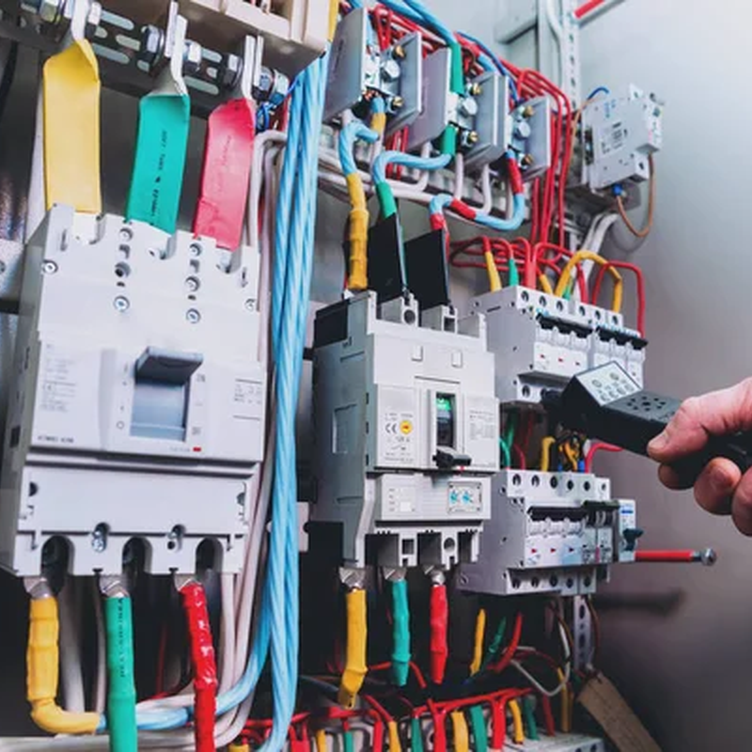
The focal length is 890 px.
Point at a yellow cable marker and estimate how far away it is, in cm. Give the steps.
Pixel: (72, 128)
Edges: (72, 42), (78, 211)
Size in the image = √((78 − 72)² + (211 − 42)²) = 169 px
Real size ≈ 11.1 cm
Distance from the camera = focal length × real size / size in the image = 890 × 11.1 / 169 = 58.5 cm
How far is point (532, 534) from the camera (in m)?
0.79
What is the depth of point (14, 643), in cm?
68.5
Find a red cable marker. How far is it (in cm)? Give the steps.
Pixel: (226, 173)
Edges: (217, 243), (235, 100)
Size in the image = √((235 − 217)² + (243 − 100)²) = 144 px
Real size ≈ 10.4 cm
Distance from the camera = focal length × real size / size in the image = 890 × 10.4 / 144 = 64.3 cm
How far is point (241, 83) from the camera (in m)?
0.64
